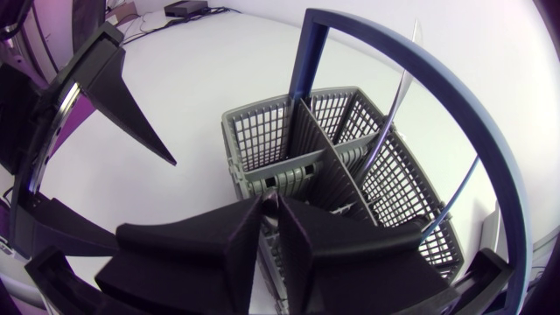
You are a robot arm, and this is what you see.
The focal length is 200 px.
### distance camera the spot at (179,165)
(A) 13.3cm (B) 54.6cm (C) 110.4cm (D) 27.0cm
D

### Pick the farther one: the spot at (108,108) or the spot at (130,31).
(A) the spot at (130,31) (B) the spot at (108,108)
A

### What's the camera's distance to the spot at (198,154)?
(A) 9.5cm (B) 16.4cm (C) 48.7cm (D) 28.3cm
D

### Is the spot at (367,112) less than 30cm out from the lens?
(A) No (B) Yes
B

### Would you say the spot at (292,169) or the spot at (229,64) is farther from the camera?
(A) the spot at (292,169) (B) the spot at (229,64)
B

### Any idea how far the spot at (292,169) is from the spot at (179,165)?
(A) 39.5cm (B) 18.9cm (C) 9.0cm (D) 82.8cm
B

### How far is it from the spot at (367,112) over to the spot at (108,108)?
(A) 22.1cm (B) 11.4cm (C) 3.0cm (D) 5.9cm
A

